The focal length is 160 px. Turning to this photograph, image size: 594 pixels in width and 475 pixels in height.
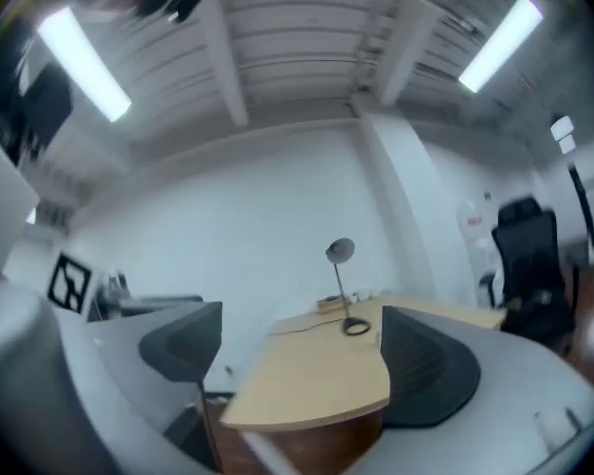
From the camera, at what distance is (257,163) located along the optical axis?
1.502 m

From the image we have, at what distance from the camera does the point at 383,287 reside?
125.5 centimetres

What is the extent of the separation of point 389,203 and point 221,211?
1610 millimetres

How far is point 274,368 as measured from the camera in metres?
0.555

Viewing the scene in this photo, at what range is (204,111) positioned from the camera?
1.387 m

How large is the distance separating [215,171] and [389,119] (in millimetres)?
1953

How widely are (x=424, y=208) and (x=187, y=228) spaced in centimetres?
220.1

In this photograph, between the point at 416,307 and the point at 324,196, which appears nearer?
the point at 416,307

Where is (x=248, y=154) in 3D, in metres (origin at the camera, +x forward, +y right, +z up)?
(1.530, -0.523, 0.880)

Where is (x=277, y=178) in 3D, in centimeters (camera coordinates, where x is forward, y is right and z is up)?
(146.3, -18.8, 56.6)

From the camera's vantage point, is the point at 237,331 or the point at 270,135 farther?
the point at 270,135

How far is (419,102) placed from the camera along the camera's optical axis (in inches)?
59.43

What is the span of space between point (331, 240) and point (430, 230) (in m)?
0.849

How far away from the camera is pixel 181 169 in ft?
5.070

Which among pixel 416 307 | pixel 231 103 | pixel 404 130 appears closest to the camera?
pixel 416 307

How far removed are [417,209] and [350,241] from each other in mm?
907

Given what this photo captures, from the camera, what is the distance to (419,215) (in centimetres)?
111.4

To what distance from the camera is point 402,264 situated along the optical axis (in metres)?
1.281

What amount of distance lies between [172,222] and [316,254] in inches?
59.63

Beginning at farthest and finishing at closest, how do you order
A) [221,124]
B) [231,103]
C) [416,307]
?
[221,124]
[231,103]
[416,307]

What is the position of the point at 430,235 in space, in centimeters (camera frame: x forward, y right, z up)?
(107.9, 108.8, 0.7)

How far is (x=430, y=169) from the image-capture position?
1189 millimetres

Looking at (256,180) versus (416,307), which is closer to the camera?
(416,307)
